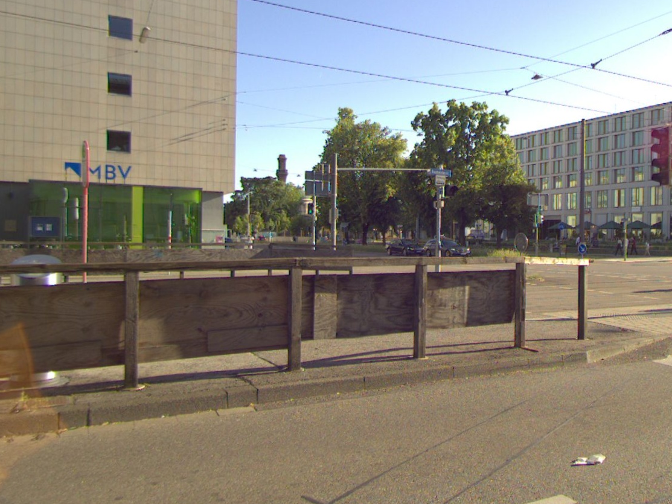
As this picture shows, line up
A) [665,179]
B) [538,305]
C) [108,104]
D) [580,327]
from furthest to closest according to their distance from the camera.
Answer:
[108,104] > [538,305] > [665,179] > [580,327]

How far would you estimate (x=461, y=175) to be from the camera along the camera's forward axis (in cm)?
6163

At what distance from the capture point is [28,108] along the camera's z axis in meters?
35.9

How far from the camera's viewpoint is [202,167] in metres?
39.6

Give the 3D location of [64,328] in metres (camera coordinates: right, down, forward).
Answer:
(-2.17, 0.58, 5.19)

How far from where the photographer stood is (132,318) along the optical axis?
535 cm

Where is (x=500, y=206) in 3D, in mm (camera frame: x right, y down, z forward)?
(16845, -4406, 58839)

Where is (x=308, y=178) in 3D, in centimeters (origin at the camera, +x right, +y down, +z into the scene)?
(-149, -413, 3518)

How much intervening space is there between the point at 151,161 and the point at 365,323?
34.7 meters

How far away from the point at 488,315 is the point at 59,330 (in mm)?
4410

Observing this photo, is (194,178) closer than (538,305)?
No

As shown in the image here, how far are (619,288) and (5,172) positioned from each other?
33.2 meters

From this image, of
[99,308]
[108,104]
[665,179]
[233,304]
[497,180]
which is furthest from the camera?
[497,180]

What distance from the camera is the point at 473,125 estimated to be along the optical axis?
65143mm

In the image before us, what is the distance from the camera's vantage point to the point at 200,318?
560 cm

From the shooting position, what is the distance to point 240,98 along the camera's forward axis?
40371 mm

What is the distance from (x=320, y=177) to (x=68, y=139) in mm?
14684

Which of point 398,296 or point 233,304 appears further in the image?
point 398,296

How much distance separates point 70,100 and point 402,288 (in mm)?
35248

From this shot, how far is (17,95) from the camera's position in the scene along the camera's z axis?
1405 inches

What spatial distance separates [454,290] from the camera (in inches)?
263

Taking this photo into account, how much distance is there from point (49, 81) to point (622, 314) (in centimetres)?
3537

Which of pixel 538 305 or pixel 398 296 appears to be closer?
pixel 398 296
